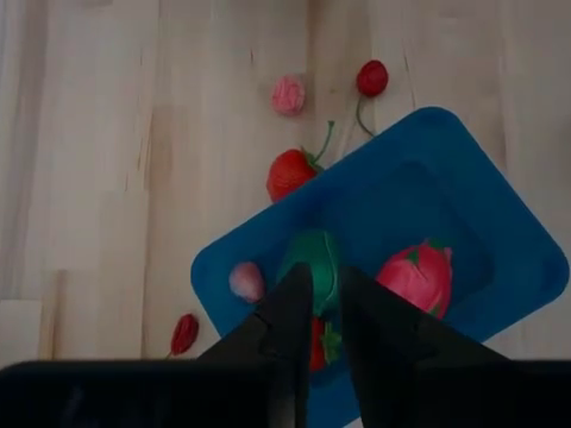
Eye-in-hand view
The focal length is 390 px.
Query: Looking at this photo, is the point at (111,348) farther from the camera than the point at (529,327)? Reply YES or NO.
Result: YES
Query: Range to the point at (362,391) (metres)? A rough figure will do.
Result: 0.08 meters
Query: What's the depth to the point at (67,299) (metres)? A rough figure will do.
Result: 0.32 meters
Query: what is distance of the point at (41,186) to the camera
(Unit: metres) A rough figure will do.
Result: 0.34 meters
